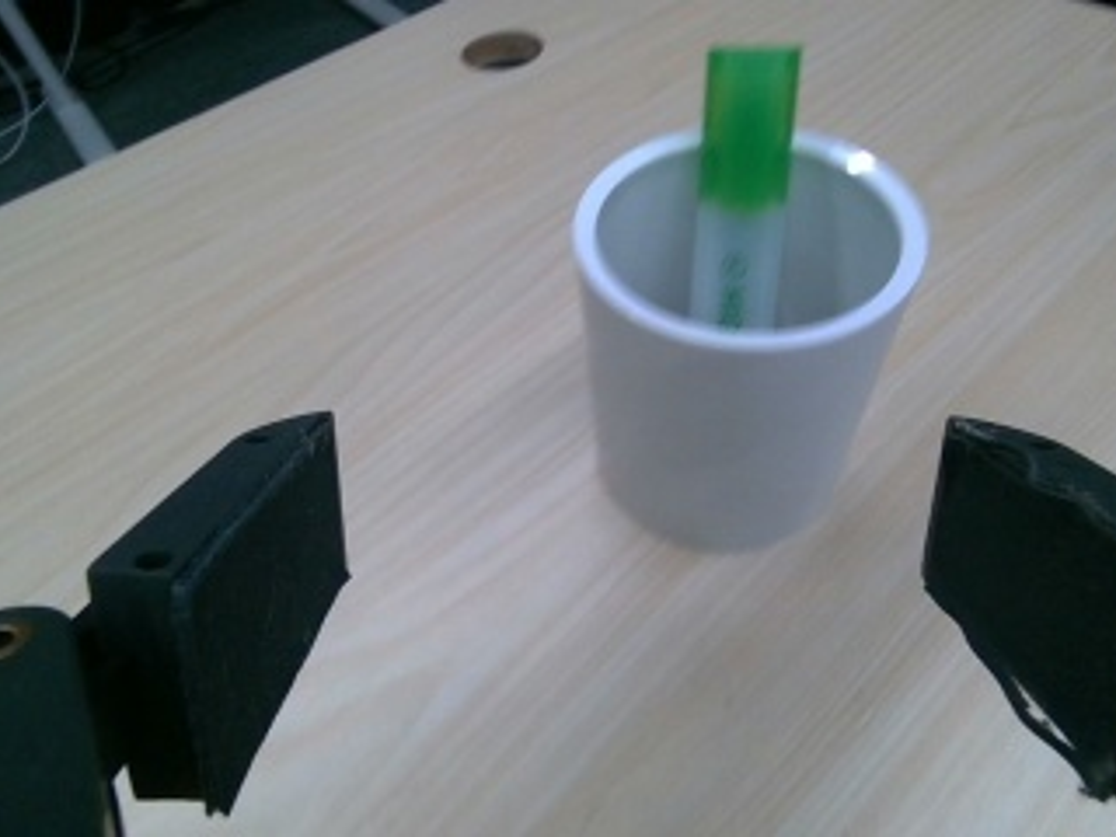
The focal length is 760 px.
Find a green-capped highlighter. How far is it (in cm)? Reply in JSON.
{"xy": [751, 71], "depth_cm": 18.5}
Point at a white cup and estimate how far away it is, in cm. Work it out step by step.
Location: (730, 409)
Endpoints: (587, 341), (887, 341)
Span in pixels = 887 - 587 = 300 px
Actual span ≈ 7.2 cm
Depth = focal length × actual span / span in pixels = 760 × 7.2 / 300 = 18.2 cm
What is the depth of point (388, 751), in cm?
20.8
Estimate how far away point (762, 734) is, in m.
0.203
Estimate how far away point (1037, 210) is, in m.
0.329
